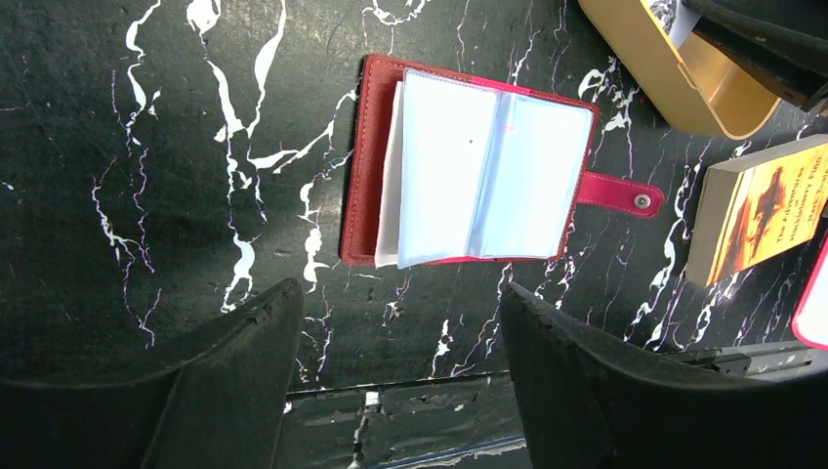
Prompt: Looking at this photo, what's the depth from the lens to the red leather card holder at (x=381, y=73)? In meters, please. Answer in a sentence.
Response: The red leather card holder at (x=381, y=73) has a depth from the camera of 0.198m.

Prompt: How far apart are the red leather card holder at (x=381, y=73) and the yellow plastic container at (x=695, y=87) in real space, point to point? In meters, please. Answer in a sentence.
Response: Taking depth into account, the red leather card holder at (x=381, y=73) and the yellow plastic container at (x=695, y=87) are 0.183m apart.

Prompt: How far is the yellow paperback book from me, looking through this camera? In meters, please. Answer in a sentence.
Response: In this image, the depth of the yellow paperback book is roughly 0.359m.

